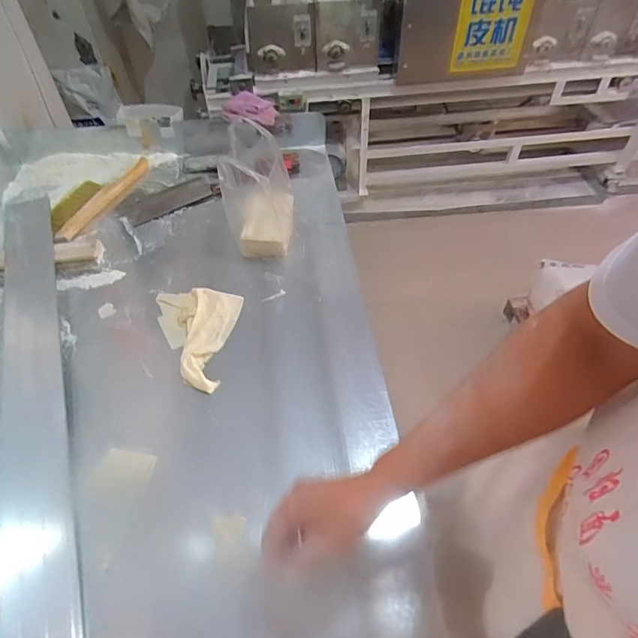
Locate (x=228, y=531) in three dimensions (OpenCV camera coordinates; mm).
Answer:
(-120, 282, 597)

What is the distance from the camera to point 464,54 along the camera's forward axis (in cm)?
193.0

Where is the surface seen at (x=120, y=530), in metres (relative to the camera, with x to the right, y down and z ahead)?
(-0.259, 0.276, 0.585)

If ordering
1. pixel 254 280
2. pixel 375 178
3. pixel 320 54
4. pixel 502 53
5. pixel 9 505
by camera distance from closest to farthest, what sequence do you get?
pixel 9 505
pixel 254 280
pixel 320 54
pixel 502 53
pixel 375 178

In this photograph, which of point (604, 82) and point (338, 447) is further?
point (604, 82)

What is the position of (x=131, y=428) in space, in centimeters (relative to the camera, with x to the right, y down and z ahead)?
(-28.9, 16.9, 69.3)

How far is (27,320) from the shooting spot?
0.87 meters

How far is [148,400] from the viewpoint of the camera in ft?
2.40

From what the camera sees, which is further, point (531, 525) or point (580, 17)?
point (580, 17)

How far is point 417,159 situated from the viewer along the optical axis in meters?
2.54

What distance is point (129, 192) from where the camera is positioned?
43.98 inches

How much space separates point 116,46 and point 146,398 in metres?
1.93

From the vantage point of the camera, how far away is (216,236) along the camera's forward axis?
0.99 meters

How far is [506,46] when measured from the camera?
1.99 m

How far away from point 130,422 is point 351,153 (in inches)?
78.12

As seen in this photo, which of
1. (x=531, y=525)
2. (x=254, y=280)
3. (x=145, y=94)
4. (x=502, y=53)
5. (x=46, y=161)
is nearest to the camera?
(x=531, y=525)

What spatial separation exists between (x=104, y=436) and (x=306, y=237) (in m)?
0.56

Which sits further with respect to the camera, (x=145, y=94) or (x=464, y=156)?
(x=464, y=156)

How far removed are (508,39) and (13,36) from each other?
1.89 meters

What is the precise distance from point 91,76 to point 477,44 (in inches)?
66.72

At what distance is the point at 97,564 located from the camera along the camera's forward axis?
1.862 ft

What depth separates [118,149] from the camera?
1201mm

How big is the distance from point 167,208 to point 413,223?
2.07 meters
